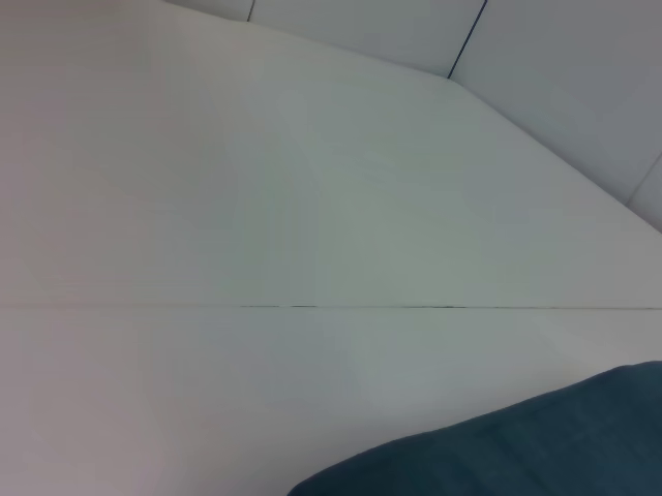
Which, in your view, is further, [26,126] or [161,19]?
[161,19]

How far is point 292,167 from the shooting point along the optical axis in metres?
0.517

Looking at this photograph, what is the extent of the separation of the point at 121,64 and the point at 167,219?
251 mm

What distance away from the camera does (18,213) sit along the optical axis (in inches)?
12.96

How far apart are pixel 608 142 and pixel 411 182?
0.417m

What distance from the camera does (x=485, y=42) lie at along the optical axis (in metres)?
1.033

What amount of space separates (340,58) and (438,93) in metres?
0.165

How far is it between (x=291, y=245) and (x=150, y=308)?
0.409 ft

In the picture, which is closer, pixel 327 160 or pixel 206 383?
pixel 206 383

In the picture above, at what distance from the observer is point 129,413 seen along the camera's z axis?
250 mm

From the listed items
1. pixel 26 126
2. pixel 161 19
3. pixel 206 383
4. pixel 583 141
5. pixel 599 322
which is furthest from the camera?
pixel 583 141

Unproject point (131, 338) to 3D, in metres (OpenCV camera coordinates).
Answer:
(-0.086, 0.039, 0.284)

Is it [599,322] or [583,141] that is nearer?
[599,322]

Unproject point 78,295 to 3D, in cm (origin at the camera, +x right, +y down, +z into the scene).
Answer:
(-11.4, 2.0, 29.5)

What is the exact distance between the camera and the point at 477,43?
3.434 ft

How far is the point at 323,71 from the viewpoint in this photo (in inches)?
31.93

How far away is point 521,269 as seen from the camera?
0.522 meters

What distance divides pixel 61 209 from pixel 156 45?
35.1cm

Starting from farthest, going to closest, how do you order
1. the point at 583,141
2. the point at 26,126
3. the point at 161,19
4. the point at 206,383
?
1. the point at 583,141
2. the point at 161,19
3. the point at 26,126
4. the point at 206,383

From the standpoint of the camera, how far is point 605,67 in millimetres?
871

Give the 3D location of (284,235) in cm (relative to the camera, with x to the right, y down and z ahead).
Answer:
(-2.6, -1.1, 41.7)

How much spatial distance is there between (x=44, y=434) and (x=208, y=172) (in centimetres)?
25.6

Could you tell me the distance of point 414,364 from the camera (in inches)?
13.85
